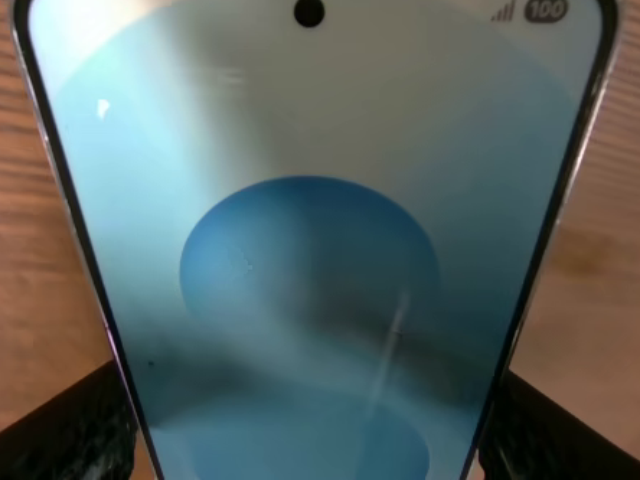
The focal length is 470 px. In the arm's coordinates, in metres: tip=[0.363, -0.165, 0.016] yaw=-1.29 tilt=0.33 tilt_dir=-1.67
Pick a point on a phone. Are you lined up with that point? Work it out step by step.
Phone: at (310, 208)
Going straight down, the gripper lands at: (306, 387)
Offset right in the picture ≈ -0.001 m
Offset up in the picture ≈ 0.046 m
Picture right, in the arm's axes = (cos(yaw), sin(yaw)) = (cos(-1.29), sin(-1.29)) = (0.277, -0.961)
Picture up, in the arm's axes = (-sin(yaw), cos(yaw)) = (0.961, 0.277)
Move = offset right × picture right + offset up × picture up = -0.001 × (0.277, -0.961) + 0.046 × (0.961, 0.277) = (0.044, 0.014) m
Goal = tip + move = (0.363, -0.165) + (0.044, 0.014) = (0.407, -0.151) m
Distance to move = √(0.044² + 0.014²) = 0.046 m
Lined up (within 0.02 m)? 0.046 ≥ 0.02, so no
